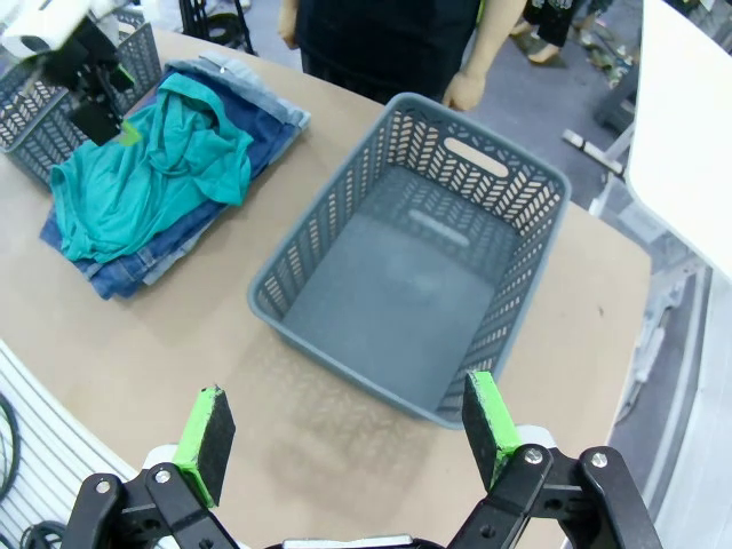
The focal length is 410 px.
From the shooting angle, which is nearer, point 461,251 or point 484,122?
point 461,251

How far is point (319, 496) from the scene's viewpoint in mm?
403

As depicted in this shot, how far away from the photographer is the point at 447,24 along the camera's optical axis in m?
0.601

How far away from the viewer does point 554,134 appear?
5.839 ft

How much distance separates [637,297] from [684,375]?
1.345 m

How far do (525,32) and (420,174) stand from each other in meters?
2.197

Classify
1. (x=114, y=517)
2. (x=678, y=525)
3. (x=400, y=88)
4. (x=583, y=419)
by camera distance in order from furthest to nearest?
(x=678, y=525)
(x=400, y=88)
(x=583, y=419)
(x=114, y=517)

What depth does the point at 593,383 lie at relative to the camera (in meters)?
0.469

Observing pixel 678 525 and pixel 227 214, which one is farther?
pixel 678 525

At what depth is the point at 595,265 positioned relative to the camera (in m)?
0.529

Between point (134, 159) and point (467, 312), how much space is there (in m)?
0.435

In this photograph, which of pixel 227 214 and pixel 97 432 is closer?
pixel 97 432

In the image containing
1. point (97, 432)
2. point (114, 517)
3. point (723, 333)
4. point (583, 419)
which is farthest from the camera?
point (723, 333)

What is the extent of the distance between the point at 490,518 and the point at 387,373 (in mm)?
380

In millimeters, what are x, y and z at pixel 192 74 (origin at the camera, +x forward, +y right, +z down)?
(479, -234, -283)

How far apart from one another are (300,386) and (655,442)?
158.8 cm

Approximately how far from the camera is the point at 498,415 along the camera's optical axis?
4.34 inches

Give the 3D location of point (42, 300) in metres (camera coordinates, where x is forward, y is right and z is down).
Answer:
(0.443, -0.437, 0.021)

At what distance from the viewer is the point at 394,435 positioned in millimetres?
433

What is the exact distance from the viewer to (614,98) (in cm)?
169.6

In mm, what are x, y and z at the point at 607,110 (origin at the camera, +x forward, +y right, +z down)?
(1760, 1244, -898)

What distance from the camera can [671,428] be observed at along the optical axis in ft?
4.258

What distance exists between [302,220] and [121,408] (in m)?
0.306
